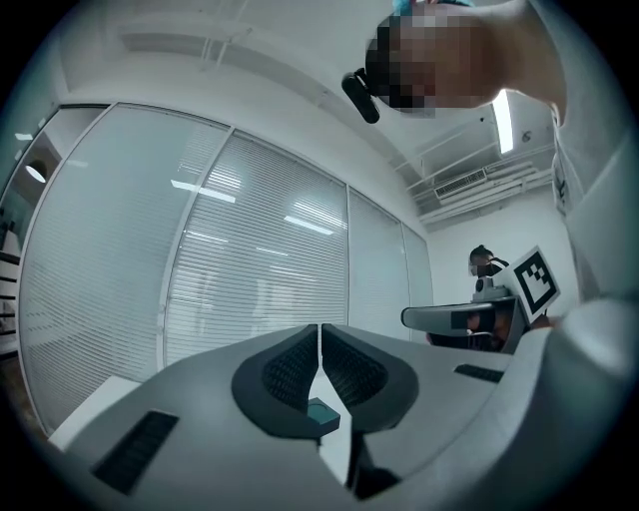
(1) the depth at the surface at (x=212, y=342)? Tell me briefly.
Solution: Around 56 cm.
(2) Is the surface at (x=331, y=317) nearer to the camera than the surface at (x=182, y=208), or the other way round? Tell me briefly.
Solution: Should be the surface at (x=182, y=208).
(3) Estimate how far the surface at (x=302, y=115) lies from the surface at (x=331, y=317) in the physical scene. Tell me briefly.
Solution: Close to 198 cm.
(4) Is the distance from the camera to the surface at (x=324, y=195) smaller than the distance from the camera to the surface at (x=420, y=129)? Answer yes or no.
Solution: yes
(5) Which of the surface at (x=411, y=168) and the surface at (x=302, y=115) is at the front, depth-wise? Tell me briefly.
Solution: The surface at (x=302, y=115), it seems.
